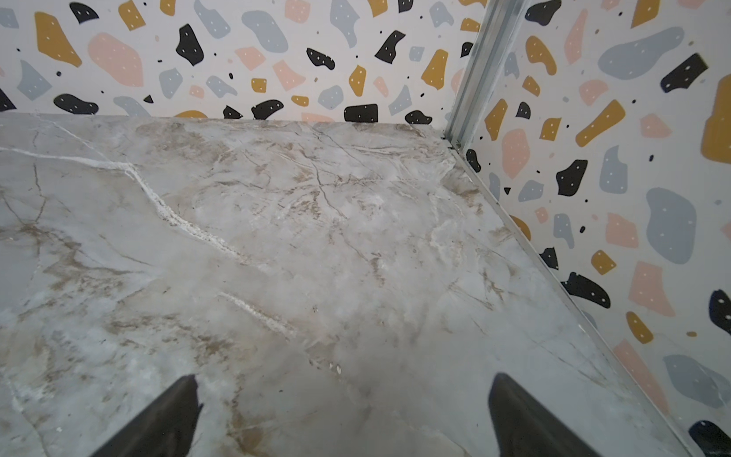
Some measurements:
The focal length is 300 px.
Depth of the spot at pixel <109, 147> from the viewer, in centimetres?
32.0 cm.
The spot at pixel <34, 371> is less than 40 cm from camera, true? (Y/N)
Y.
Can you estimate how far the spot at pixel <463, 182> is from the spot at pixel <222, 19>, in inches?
14.1 in.
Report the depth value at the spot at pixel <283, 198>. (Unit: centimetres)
31.2 cm.
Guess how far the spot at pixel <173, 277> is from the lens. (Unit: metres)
0.227 m.
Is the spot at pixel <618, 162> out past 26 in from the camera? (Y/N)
N.
